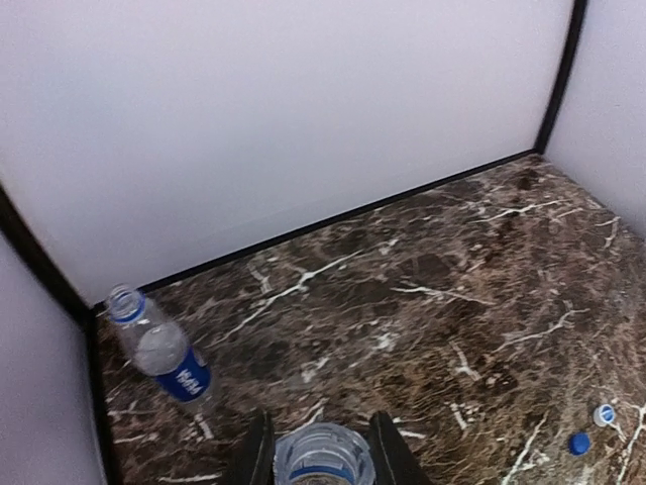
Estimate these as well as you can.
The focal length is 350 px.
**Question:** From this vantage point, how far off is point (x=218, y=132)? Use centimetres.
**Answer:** 44.8 cm

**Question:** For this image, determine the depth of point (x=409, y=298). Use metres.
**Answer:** 0.507 m

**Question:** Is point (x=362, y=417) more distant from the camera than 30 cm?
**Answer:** yep

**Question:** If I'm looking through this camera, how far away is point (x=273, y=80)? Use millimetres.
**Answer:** 433 mm

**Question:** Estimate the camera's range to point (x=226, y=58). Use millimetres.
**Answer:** 384 mm

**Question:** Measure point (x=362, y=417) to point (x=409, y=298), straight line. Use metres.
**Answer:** 0.196 m

